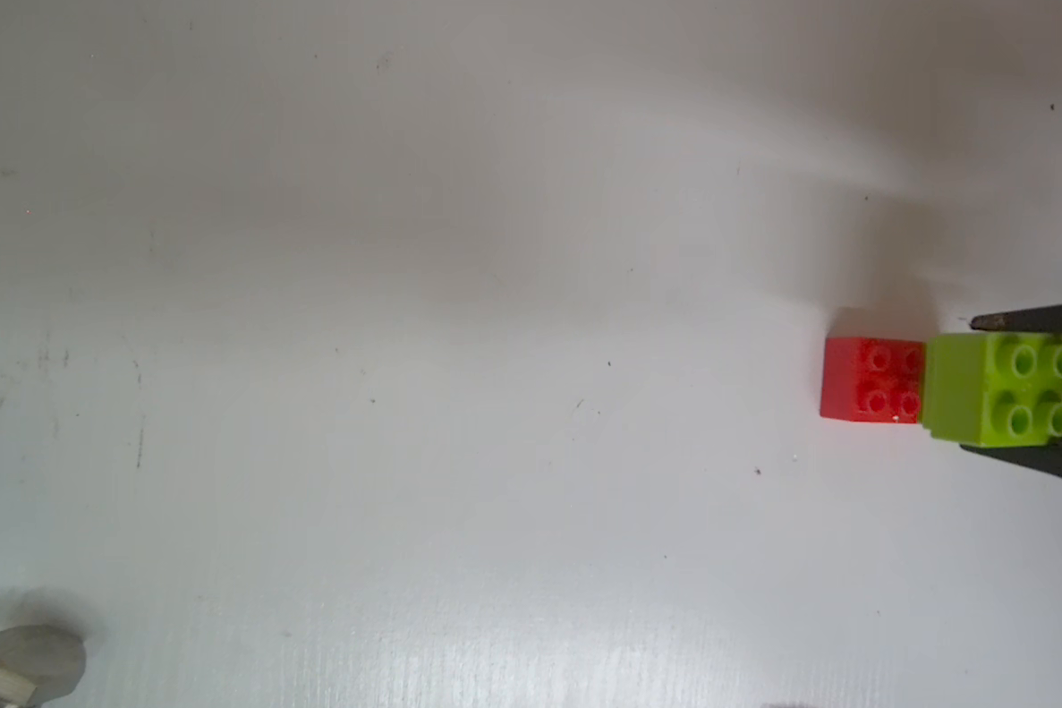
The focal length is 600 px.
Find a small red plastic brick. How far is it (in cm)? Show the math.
Pixel: (870, 380)
Edges: (823, 377), (921, 384)
Span in pixels = √((921 - 823)² + (384 - 377)²) = 98 px
Actual span ≈ 3.8 cm
Distance = focal length × actual span / span in pixels = 600 × 3.8 / 98 = 23.3 cm
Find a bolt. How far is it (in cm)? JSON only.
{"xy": [35, 657], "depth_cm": 16.9}
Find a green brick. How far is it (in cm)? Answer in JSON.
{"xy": [996, 377], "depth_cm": 21.3}
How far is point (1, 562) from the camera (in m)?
0.176
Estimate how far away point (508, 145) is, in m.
0.210
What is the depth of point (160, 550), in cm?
18.8
